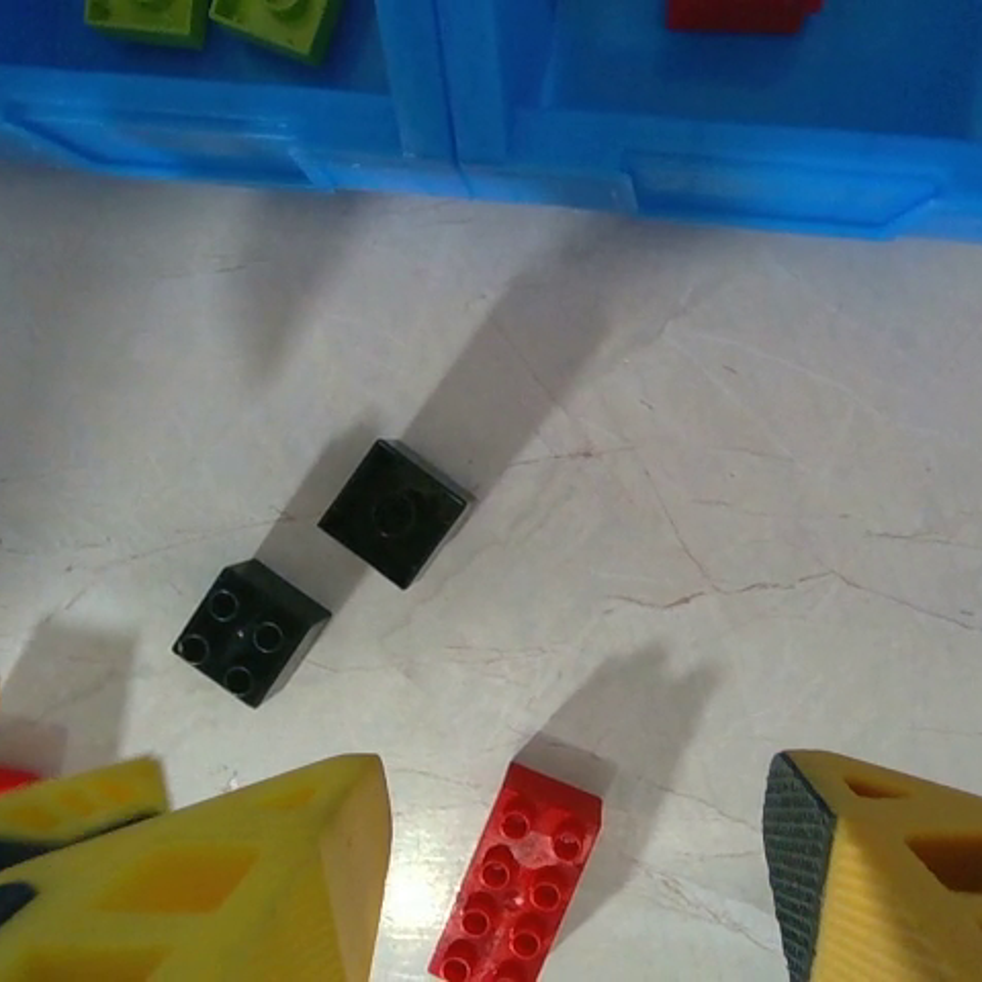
Prompt: If the red lego at pixel (545, 823) stays put and the lime-green lego at pixel (309, 35) is nudged sideways toward it, is the lime-green lego at pixel (309, 35) nudged left or right?
Response: right

Prompt: If the aim is to nudge the red lego at pixel (545, 823) so it ends up further from the lime-green lego at pixel (309, 35), should the gripper contact the red lego at pixel (545, 823) on its left or right side from the camera's perspective?
Response: left

